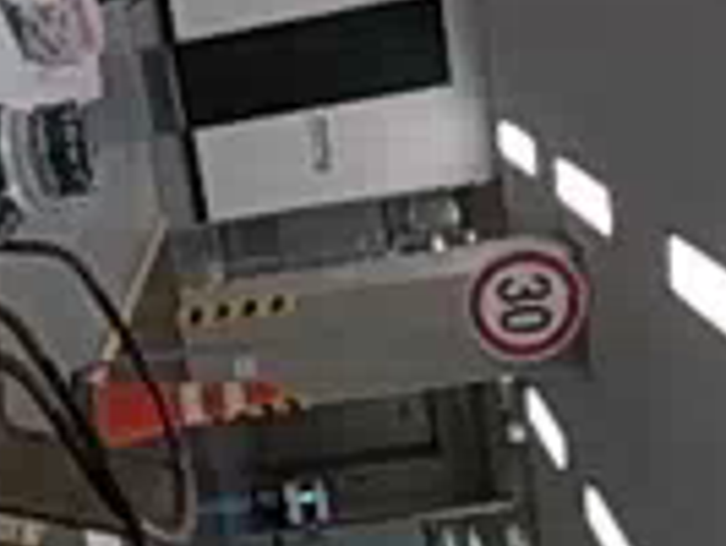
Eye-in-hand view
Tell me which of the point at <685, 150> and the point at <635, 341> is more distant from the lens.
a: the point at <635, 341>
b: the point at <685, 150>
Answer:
a
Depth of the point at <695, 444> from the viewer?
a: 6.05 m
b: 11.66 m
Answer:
a
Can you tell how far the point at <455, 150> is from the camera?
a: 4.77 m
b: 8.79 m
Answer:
b
